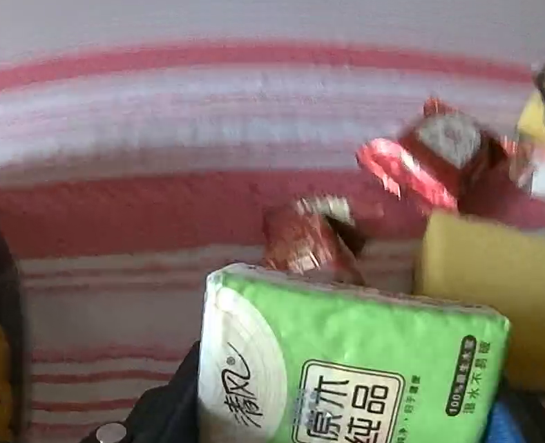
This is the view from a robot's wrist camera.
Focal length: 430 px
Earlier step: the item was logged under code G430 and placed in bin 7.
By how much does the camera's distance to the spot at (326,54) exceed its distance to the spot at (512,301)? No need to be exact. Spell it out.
Eight inches.
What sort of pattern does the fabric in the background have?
It has horizontal stripes in red, pink and whitish tones.
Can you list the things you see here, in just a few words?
Tissue pack, red wrapped candies, yellow block, striped cloth
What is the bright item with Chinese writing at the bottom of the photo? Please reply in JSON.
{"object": "green and white tissue pack"}
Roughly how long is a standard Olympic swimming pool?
An Olympic swimming pool is 50 metres long.
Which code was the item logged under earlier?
It was logged under code G430.
